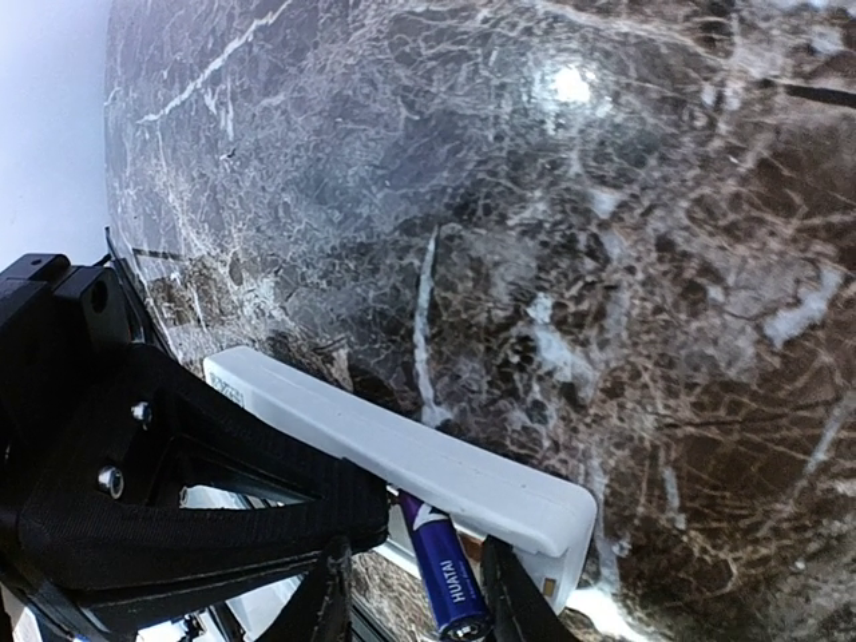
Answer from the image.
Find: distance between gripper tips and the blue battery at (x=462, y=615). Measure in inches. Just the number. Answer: 0.9
